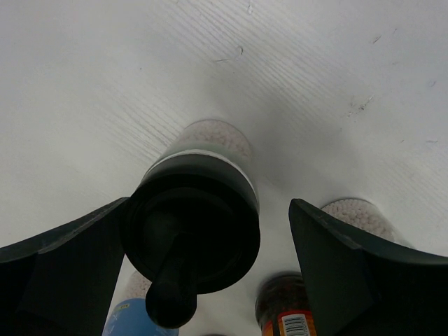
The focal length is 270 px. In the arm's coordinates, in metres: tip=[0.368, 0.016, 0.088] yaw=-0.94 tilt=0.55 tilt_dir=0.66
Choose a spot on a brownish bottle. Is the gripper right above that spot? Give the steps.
Brownish bottle: pixel (282, 306)
Going straight down, the gripper lands at: (211, 203)
Error right in the picture ≈ 0.054 m
Error up in the picture ≈ -0.109 m
Picture right, in the arm's axes = (cos(yaw), sin(yaw)) = (cos(-0.94), sin(-0.94)) = (0.590, -0.808)
Picture up, in the arm's axes = (-sin(yaw), cos(yaw)) = (0.808, 0.590)
Move = error right × picture right + error up × picture up = 0.054 × (0.590, -0.808) + (-0.109) × (0.808, 0.590) = (-0.056, -0.108) m
New position = tip + move = (0.368, 0.016) + (-0.056, -0.108) = (0.312, -0.092) m
Distance to move = √((-0.056)² + (-0.108)²) = 0.122 m
Lined up (within 0.02 m)? 0.122 ≥ 0.02, so no
